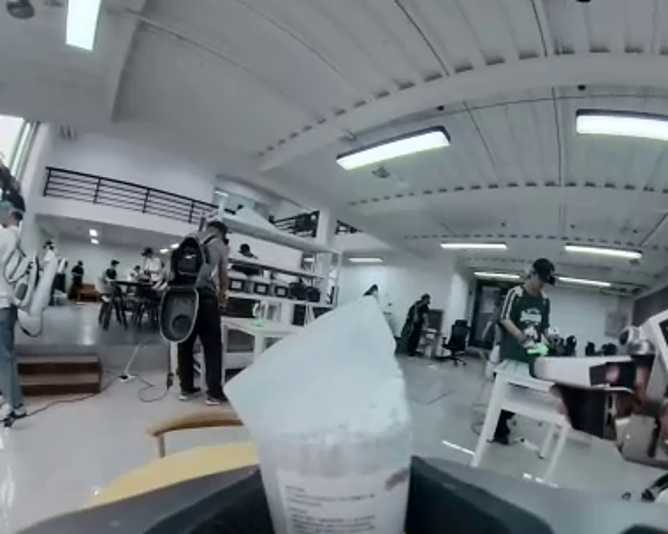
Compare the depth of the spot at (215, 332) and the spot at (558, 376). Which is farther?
spot at (215, 332)
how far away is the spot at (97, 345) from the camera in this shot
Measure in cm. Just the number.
230
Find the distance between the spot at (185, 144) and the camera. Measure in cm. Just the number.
303
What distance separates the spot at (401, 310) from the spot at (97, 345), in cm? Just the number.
538
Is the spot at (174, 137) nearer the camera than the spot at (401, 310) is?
yes
